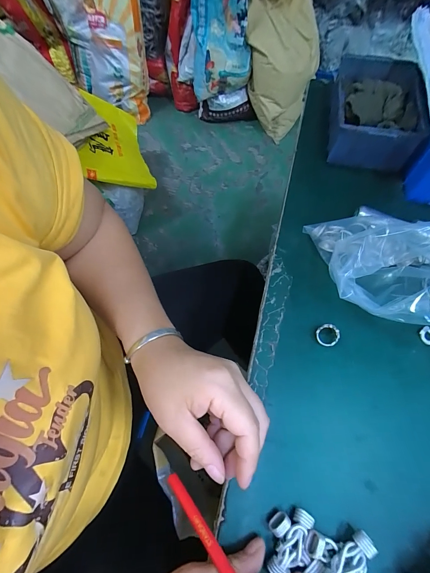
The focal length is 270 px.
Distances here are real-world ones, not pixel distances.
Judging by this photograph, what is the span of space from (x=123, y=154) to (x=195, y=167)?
0.427m

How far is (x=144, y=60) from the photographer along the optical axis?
1766 millimetres

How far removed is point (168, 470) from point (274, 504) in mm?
229

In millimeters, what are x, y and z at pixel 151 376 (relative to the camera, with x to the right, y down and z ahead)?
(-48, 68, 197)

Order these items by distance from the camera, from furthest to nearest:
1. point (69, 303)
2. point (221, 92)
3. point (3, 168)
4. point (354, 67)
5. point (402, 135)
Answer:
point (221, 92), point (354, 67), point (402, 135), point (69, 303), point (3, 168)

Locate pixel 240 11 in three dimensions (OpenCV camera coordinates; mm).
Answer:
(94, -1090, 1147)

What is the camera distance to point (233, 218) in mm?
1263

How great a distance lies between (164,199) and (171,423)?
1272 millimetres

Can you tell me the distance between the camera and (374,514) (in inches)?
8.00

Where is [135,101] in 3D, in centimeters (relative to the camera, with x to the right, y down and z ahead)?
(-47.1, -106.1, 161.8)

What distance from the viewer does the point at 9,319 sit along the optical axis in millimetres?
145

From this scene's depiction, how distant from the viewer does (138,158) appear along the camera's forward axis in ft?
3.974

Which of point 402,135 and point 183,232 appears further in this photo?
point 183,232

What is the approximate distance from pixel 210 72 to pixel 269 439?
1626mm

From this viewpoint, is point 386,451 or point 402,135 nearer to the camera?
point 386,451

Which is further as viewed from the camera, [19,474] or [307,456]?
[307,456]

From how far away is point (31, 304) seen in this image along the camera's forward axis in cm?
15.6

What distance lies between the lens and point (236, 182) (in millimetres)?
1349

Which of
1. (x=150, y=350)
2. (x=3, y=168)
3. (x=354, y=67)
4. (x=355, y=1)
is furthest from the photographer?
(x=355, y=1)

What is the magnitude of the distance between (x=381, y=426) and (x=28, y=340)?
0.277 metres

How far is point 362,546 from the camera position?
0.184 metres

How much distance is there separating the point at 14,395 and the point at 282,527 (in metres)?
0.203

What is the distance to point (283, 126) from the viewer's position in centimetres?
138.8
